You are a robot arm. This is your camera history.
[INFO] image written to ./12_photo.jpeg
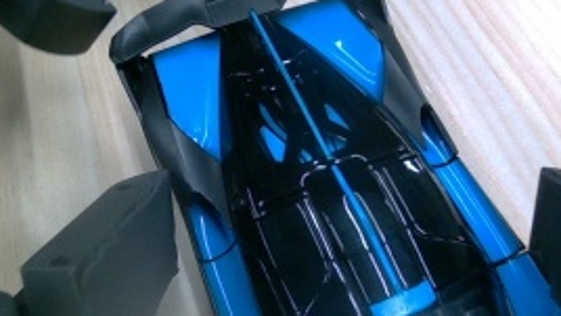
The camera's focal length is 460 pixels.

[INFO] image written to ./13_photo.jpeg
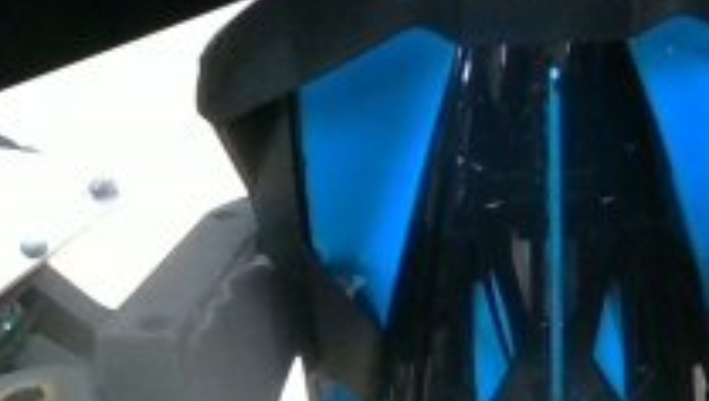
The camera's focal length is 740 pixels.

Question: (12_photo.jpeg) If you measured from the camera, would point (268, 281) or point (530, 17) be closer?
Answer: point (268, 281)

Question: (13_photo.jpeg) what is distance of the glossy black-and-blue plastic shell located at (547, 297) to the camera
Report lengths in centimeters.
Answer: about 7.8 cm

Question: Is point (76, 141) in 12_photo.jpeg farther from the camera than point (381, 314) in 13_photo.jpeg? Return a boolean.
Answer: true

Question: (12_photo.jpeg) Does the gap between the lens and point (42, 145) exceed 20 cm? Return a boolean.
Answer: false

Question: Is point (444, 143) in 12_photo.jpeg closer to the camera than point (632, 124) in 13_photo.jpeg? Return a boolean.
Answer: false

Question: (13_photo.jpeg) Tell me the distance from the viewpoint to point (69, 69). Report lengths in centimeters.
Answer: about 57.1 cm

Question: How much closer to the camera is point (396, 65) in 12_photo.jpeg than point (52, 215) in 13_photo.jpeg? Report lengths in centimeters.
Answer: 4.6 cm

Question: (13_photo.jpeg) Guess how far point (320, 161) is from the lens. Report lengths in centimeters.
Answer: about 7.6 cm

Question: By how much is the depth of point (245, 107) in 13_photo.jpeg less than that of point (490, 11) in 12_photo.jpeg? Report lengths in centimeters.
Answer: 8.1 cm

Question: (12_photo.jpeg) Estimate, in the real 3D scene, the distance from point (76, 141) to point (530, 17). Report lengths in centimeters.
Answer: about 15.2 cm

